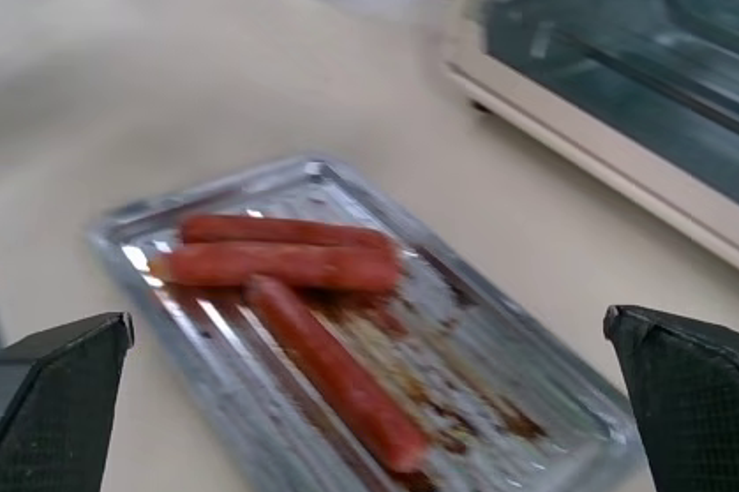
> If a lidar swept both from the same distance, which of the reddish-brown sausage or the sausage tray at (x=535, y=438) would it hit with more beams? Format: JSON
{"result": "the sausage tray"}
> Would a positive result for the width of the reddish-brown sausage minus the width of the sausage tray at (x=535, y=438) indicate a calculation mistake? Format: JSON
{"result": "yes"}
